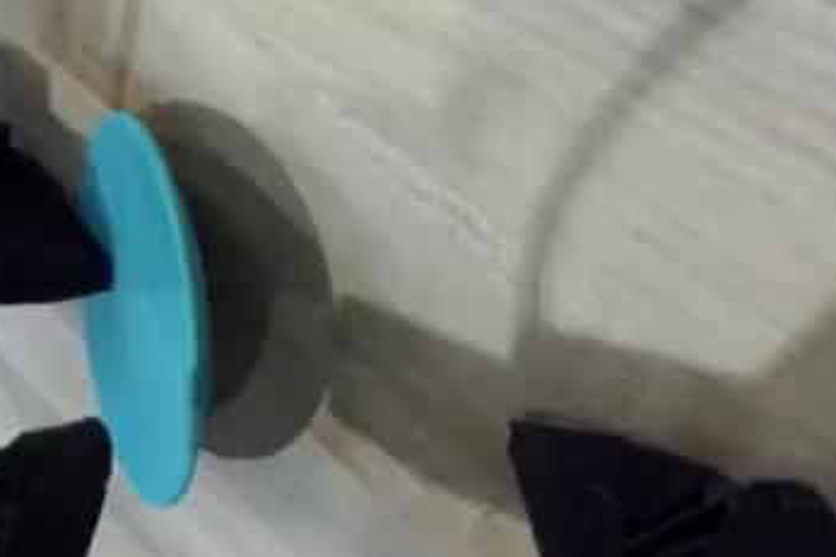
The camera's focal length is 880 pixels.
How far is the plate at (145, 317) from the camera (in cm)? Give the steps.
Real size ~ 10.9 cm
Opposite edges: (145, 126), (145, 500)
Size in pixels = 500 - 126 = 374 px
Distance from the camera = focal length * real size / size in pixels = 880 * 10.9 / 374 = 25.6 cm
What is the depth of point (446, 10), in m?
0.190
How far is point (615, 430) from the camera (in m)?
0.197
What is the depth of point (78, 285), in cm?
27.9
